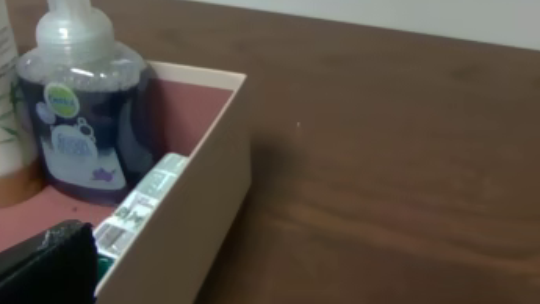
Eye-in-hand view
> Give the along-axis distance from the fingertip plane to the small bottle at 83,74.
[A] 19.2 cm
[B] 10.6 cm
A
> Which way is the small bottle at 83,74 from the gripper, left or right?
[A] right
[B] left
B
